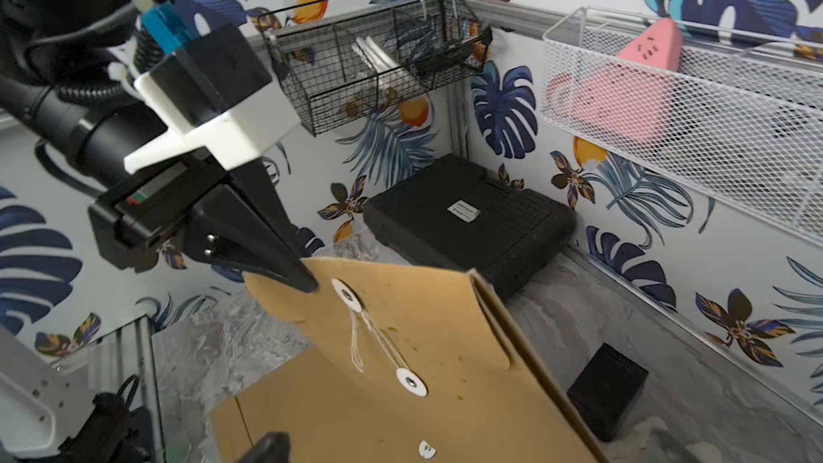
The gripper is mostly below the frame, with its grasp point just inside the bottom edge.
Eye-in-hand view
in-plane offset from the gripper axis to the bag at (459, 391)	left: 0.6 centimeters, then down: 6.9 centimeters
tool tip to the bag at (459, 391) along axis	8.1 centimeters
